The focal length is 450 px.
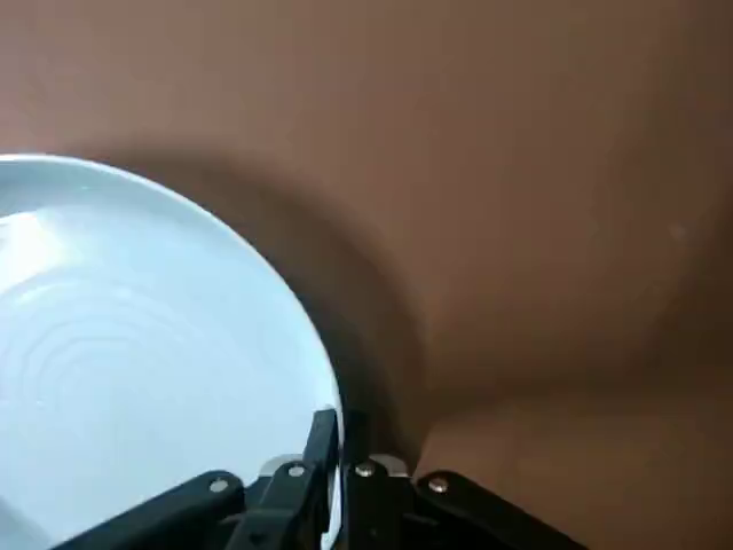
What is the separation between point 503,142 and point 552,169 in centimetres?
1.8

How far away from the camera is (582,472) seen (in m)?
0.173

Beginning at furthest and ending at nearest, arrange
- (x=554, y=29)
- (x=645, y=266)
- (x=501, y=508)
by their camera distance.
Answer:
(x=645, y=266) > (x=554, y=29) > (x=501, y=508)

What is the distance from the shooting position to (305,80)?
13.1 cm

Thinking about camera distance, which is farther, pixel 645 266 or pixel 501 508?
pixel 645 266

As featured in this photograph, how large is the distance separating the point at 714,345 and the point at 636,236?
0.052m

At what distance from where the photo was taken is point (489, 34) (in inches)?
4.98

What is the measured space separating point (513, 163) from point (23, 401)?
0.195 metres

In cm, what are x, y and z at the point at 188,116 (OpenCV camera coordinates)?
(-5.5, -4.9, 13.5)

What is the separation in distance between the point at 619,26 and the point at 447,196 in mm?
67

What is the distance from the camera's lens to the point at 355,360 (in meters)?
0.159

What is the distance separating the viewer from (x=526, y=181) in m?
0.139

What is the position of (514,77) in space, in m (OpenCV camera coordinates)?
(0.043, -0.059, 0.130)

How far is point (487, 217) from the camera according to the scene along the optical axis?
0.468 ft

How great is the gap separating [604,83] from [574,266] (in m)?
0.056

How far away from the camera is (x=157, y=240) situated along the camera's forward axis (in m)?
0.146

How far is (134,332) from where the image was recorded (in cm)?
15.8

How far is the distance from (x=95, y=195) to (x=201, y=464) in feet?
0.343

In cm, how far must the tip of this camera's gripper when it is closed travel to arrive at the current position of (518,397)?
6.5

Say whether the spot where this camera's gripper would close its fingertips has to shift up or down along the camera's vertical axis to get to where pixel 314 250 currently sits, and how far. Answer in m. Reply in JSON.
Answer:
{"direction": "up", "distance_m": 0.063}

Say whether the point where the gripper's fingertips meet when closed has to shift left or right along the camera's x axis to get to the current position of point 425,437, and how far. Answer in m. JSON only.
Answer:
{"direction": "right", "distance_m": 0.030}

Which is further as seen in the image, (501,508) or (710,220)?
(710,220)

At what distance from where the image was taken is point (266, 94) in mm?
133

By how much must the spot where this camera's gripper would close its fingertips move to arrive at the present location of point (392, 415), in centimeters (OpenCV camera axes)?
(1.8, -0.3, 1.0)

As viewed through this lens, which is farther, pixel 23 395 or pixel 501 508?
pixel 23 395

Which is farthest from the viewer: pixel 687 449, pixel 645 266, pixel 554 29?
pixel 687 449

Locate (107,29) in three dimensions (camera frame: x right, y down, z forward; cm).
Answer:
(-7.6, -7.2, 12.8)
